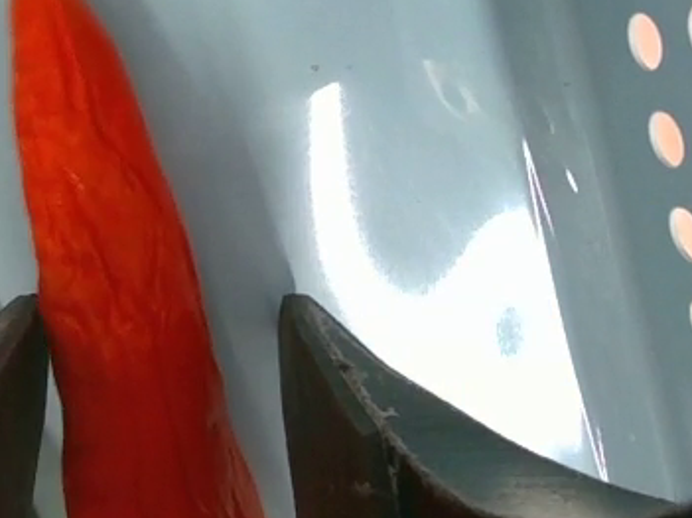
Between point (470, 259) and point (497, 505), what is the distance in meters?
0.093

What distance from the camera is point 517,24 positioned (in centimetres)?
15.0

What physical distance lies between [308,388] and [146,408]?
28 millimetres

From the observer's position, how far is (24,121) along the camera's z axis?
0.128 m

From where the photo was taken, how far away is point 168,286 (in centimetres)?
13.2

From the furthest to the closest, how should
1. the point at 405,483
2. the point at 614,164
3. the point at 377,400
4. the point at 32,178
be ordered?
the point at 614,164 → the point at 32,178 → the point at 377,400 → the point at 405,483

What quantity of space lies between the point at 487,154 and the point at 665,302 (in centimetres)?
3.7

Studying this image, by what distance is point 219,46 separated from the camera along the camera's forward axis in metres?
0.145

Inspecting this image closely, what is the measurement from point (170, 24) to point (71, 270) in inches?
1.85

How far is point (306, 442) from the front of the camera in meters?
0.120

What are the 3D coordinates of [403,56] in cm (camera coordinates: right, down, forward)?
(0.9, -3.5, 15.0)

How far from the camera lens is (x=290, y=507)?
16.2 cm

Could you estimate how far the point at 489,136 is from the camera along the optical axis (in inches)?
6.08

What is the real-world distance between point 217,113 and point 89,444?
0.196 ft

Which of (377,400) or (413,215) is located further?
(413,215)

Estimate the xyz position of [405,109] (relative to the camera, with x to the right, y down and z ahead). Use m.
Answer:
(0.010, -0.026, 0.151)

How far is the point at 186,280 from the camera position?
13.6 centimetres

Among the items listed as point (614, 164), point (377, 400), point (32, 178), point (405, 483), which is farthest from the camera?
point (614, 164)

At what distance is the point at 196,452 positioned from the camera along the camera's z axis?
131 millimetres

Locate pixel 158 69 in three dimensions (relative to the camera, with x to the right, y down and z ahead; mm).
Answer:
(-32, -33, 144)

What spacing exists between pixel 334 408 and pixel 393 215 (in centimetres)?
6.1

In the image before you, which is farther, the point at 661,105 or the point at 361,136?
the point at 361,136

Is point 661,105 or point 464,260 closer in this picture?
point 661,105
